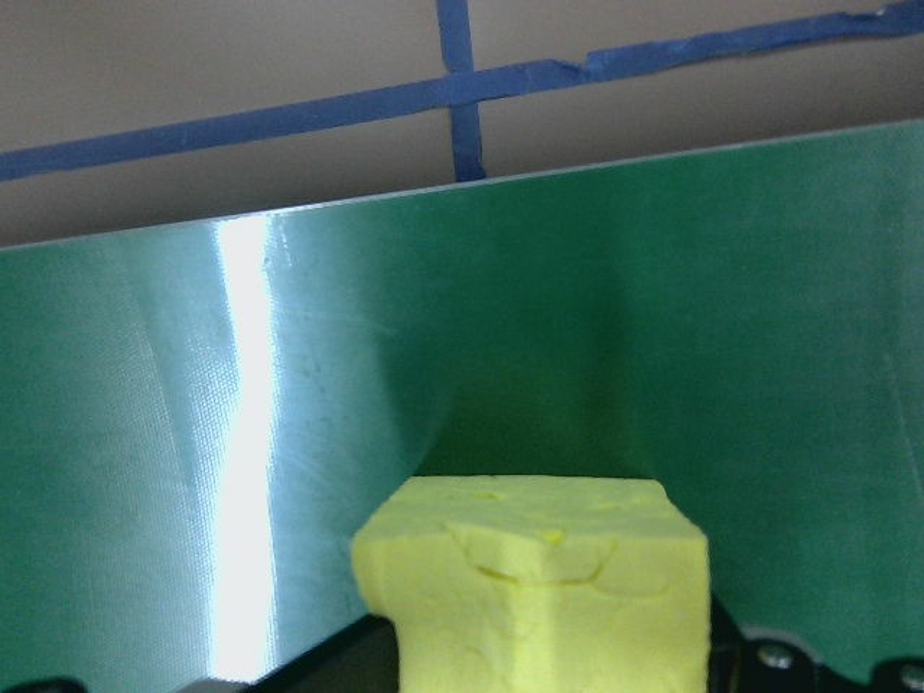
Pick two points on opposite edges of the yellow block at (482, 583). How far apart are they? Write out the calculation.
Actual size: about 6.4 cm
Edges: (357, 583), (709, 583)
Apparent size = 709 - 357 = 352 px
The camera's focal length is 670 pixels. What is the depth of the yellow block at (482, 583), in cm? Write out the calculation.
Distance = focal length * actual size / apparent size = 670 * 6.4 / 352 = 12.2 cm
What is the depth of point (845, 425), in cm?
15.6
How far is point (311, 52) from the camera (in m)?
0.23
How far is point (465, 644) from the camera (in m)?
0.12
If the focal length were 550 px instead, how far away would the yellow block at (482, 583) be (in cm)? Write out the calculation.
Distance = focal length * actual size / apparent size = 550 * 6.4 / 352 = 10.0 cm
